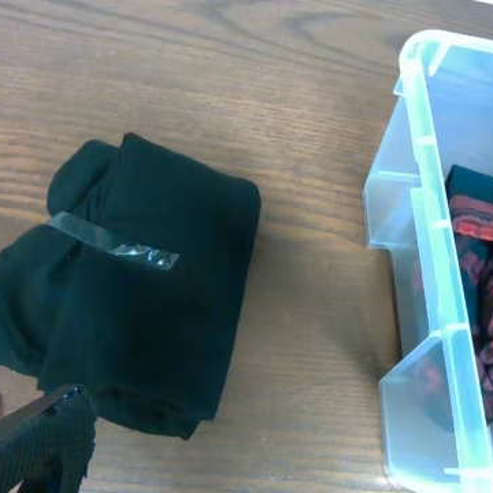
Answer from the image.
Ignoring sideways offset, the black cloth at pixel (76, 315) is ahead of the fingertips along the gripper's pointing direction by 129 millimetres.
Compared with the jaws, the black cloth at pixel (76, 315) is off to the left.
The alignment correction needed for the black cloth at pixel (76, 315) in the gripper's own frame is 120 millimetres to the left and 67 millimetres down.
